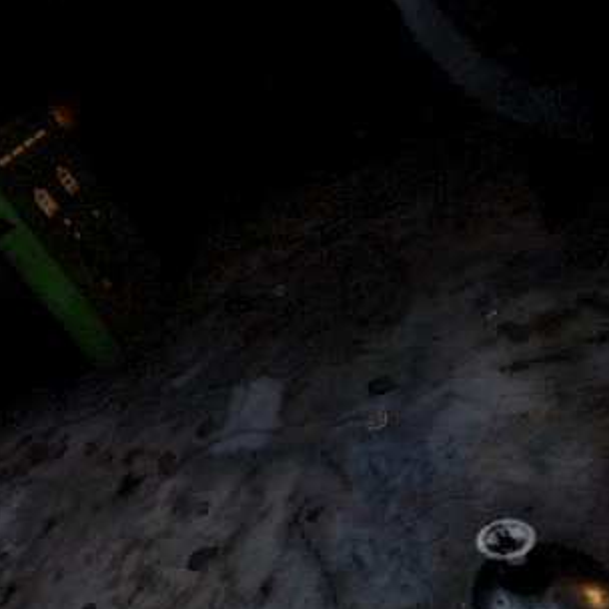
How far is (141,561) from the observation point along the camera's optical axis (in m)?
3.86

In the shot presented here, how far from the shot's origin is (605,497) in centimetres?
289

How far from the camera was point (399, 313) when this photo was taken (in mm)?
4739

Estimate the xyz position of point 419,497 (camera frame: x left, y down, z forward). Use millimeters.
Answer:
(-544, 970, 3315)

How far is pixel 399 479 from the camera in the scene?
3470 millimetres

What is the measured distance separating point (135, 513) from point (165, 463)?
0.42 m

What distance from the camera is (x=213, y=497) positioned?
4.04 meters

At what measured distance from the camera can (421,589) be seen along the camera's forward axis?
290 cm

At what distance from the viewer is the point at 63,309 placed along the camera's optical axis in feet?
19.6

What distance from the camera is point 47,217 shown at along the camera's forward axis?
5.72 metres

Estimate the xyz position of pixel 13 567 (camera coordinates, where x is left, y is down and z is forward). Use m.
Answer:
(2.18, 1.96, 4.45)

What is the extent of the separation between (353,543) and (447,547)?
480 mm

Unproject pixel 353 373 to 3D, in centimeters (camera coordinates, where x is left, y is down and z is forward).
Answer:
(-29, 47, 442)

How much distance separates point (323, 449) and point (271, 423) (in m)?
0.58

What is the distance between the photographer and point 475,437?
347cm

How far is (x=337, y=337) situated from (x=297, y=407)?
28.3 inches

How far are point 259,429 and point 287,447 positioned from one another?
1.18 feet
